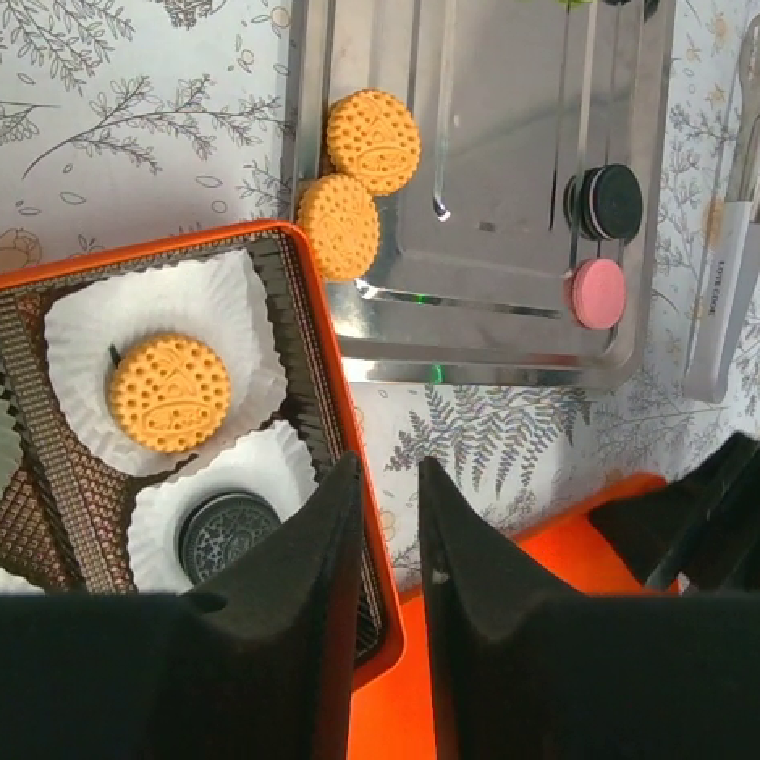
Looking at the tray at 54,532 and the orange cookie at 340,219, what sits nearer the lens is the tray.
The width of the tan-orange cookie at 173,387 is 4.6 centimeters.
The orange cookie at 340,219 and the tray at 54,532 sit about 17.5 centimeters from each other.
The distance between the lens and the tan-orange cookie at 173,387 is 28.0 centimeters.
